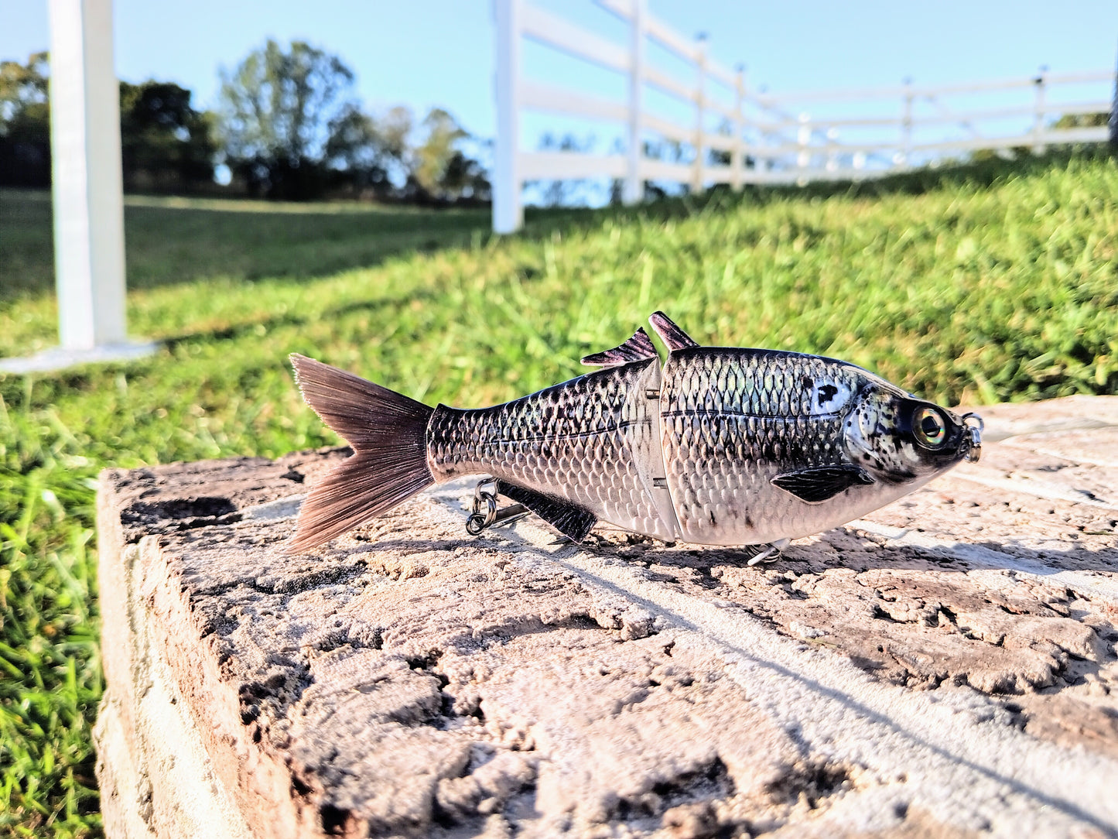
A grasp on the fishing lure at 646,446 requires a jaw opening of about 5.8 cm.
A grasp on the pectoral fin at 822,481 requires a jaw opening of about 0.9 cm.
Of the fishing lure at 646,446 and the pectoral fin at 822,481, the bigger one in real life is the fishing lure.
